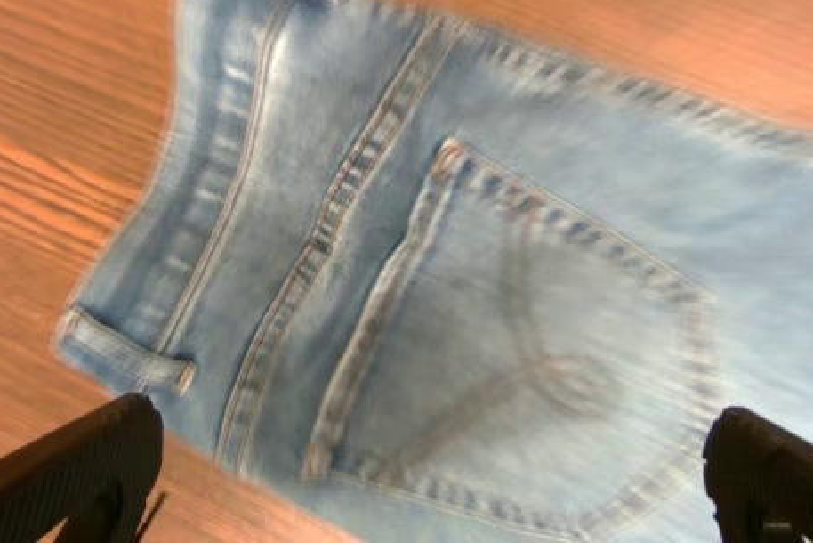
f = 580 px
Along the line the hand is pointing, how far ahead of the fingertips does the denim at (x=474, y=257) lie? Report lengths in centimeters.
Approximately 14.2 centimeters.
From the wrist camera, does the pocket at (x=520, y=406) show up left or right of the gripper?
Right.
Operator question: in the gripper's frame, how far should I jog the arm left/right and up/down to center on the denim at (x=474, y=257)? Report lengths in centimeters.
Right by 1.6 centimeters / down by 4.7 centimeters.
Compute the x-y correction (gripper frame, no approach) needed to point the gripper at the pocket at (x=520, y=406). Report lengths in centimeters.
Right by 3.6 centimeters / down by 10.4 centimeters.
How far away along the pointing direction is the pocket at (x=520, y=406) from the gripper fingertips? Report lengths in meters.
Approximately 0.114 meters.
